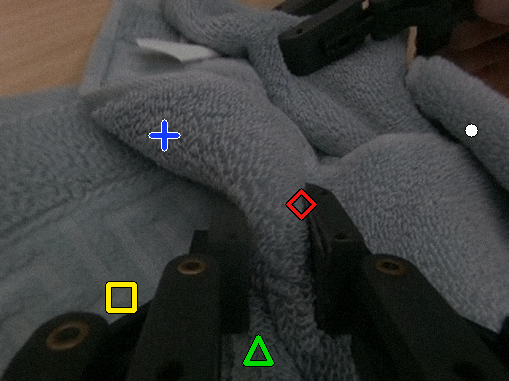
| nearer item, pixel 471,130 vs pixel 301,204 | pixel 301,204 |
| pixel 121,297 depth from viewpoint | 0.090 meters |
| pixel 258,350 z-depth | 0.079 meters |
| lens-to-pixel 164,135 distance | 0.098 meters |
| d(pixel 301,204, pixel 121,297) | 0.054 meters |
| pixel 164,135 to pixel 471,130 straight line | 0.105 meters |
